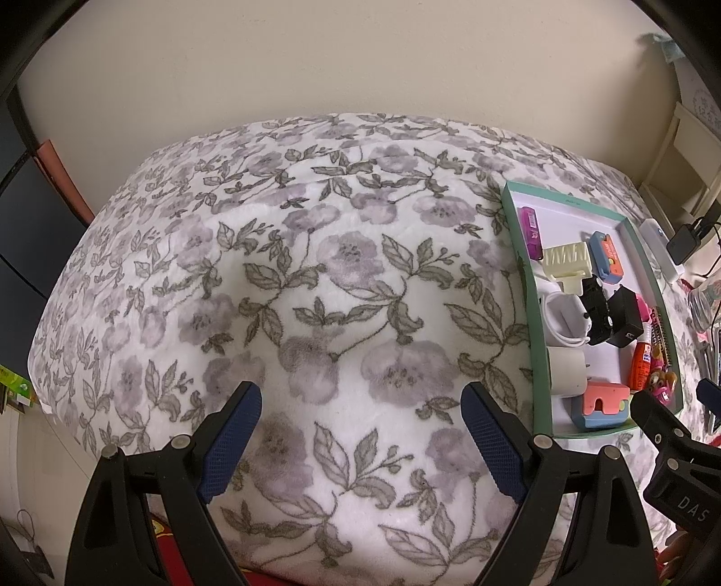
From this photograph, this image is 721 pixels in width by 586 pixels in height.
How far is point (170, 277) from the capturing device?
0.290m

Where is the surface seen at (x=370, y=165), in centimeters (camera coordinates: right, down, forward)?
(1.5, -19.9, 34.6)

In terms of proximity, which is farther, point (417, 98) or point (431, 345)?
point (417, 98)

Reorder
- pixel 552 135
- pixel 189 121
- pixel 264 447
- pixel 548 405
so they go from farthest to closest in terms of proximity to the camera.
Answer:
1. pixel 189 121
2. pixel 552 135
3. pixel 264 447
4. pixel 548 405

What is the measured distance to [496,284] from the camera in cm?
25.0

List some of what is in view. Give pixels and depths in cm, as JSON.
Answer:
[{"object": "lid", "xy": [525, 253], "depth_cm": 23.2}, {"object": "floral blanket", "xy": [293, 271], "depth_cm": 27.6}]

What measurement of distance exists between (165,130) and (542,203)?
898mm

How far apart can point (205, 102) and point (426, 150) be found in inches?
21.74

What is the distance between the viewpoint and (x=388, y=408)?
20.6cm

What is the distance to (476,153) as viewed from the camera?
358 mm

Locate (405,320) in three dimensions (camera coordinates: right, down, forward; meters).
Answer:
(0.040, 0.009, 0.241)

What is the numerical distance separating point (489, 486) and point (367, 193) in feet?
1.102

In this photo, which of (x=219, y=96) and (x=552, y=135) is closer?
(x=552, y=135)

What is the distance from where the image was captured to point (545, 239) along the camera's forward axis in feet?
0.886

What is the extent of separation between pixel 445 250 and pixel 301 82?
1.567 feet

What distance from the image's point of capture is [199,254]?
30.1 centimetres

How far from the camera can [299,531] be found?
0.528 feet

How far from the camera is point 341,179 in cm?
33.5
